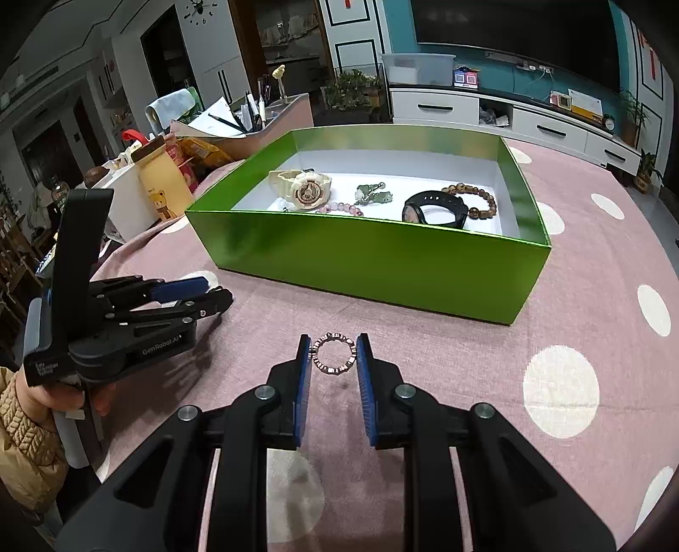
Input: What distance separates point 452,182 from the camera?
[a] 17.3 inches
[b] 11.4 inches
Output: b
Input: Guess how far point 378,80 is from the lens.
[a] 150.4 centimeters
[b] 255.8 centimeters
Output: a
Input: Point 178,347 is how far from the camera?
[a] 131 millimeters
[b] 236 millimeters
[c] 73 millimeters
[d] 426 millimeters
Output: a
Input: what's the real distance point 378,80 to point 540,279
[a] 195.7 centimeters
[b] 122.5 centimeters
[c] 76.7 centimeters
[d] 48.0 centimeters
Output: a
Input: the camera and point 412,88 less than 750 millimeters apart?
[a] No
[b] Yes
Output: a
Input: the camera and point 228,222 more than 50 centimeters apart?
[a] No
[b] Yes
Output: a
